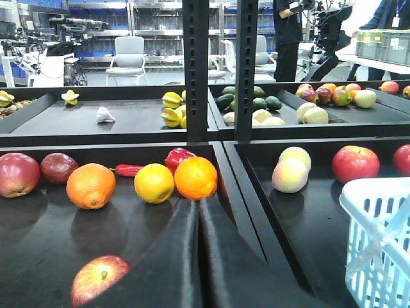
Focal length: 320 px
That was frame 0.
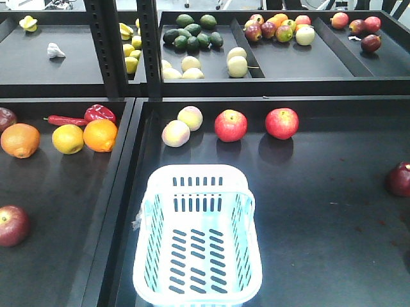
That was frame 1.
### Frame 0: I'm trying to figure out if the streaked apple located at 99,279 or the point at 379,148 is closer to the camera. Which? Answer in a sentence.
Of the streaked apple located at 99,279 and the point at 379,148, the one in front from the camera's view is the streaked apple located at 99,279.

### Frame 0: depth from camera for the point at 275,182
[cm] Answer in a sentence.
Looking through the camera, the point at 275,182 is about 69.7 cm away.

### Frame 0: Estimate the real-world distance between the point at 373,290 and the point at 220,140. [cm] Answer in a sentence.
Going straight from the point at 373,290 to the point at 220,140 covers 59.9 cm.

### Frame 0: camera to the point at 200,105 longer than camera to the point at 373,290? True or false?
true

